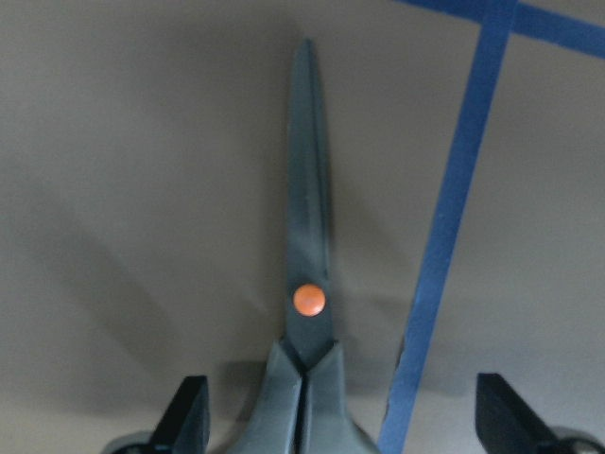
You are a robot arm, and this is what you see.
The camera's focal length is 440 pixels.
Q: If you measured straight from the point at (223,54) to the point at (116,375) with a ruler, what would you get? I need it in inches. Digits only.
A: 4.4
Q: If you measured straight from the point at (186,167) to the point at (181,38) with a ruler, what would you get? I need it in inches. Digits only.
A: 1.6
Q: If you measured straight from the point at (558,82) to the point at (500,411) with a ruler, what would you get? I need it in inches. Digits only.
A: 4.3
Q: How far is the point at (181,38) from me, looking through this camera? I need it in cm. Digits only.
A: 13.4
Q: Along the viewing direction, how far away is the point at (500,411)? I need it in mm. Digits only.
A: 128
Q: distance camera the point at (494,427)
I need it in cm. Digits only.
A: 13.2
